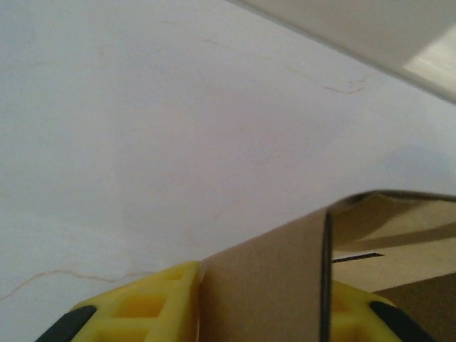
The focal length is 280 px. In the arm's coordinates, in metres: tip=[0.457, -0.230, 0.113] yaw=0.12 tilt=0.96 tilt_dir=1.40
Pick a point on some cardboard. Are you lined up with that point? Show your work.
Cardboard: pixel (265, 291)
Where the gripper would land if lowered straight down: (233, 274)
Error right in the picture ≈ -0.006 m (measured parallel to the ground, though from here the point appears right of the landing spot)
Error up in the picture ≈ -0.007 m
Picture right, in the arm's axes = (cos(yaw), sin(yaw)) = (cos(0.12), sin(0.12)) = (0.993, 0.120)
Picture up, in the arm's axes = (-sin(yaw), cos(yaw)) = (-0.120, 0.993)
Move = error right × picture right + error up × picture up = -0.006 × (0.993, 0.120) + (-0.007) × (-0.120, 0.993) = (-0.005, -0.008) m
Target = tip + move = (0.457, -0.230) + (-0.005, -0.008) = (0.452, -0.238) m
Length of the move = √((-0.005)² + (-0.008)²) = 0.009 m
Lined up (within 0.02 m)? 0.009 < 0.02, so yes
